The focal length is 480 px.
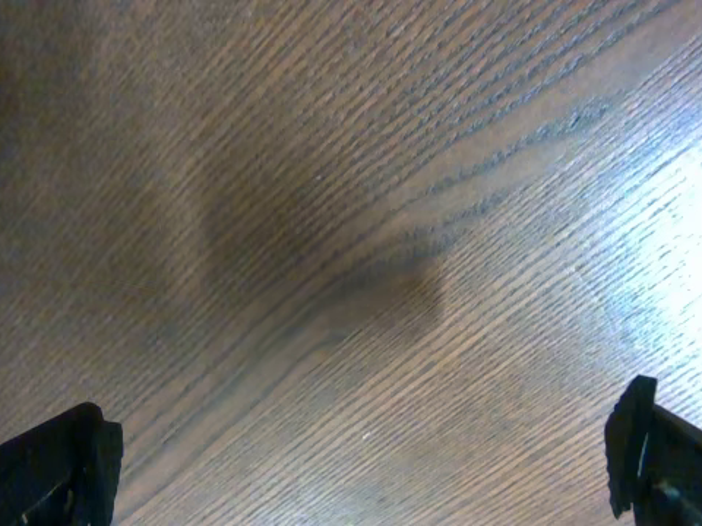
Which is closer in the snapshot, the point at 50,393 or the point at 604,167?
the point at 604,167

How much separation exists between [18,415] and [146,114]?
0.119m

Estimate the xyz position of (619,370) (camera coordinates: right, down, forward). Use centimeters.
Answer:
(8.1, 3.3, 14.5)

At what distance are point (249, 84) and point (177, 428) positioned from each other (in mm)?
117

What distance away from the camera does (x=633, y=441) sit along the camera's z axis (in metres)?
0.085

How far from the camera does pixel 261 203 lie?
13.9cm

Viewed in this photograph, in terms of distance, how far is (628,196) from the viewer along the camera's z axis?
0.131 m

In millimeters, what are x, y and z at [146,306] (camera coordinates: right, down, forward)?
(-66, 14, 151)

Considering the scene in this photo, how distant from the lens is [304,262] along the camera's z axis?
5.63 inches

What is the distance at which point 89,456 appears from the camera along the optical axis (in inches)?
3.28

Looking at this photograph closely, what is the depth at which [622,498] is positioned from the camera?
8.8 centimetres

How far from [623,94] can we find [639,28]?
16 mm

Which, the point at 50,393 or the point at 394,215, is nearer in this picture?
the point at 394,215

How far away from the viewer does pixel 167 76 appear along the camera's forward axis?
0.131 m

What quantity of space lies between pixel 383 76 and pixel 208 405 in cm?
11.8

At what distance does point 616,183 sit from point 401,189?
0.192ft

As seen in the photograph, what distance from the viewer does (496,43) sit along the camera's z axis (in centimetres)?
12.3

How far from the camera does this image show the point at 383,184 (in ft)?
0.443

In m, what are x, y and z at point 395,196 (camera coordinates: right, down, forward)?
(0.013, -0.019, 0.136)

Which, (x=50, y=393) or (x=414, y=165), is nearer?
(x=414, y=165)

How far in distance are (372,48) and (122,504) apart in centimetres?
17.9
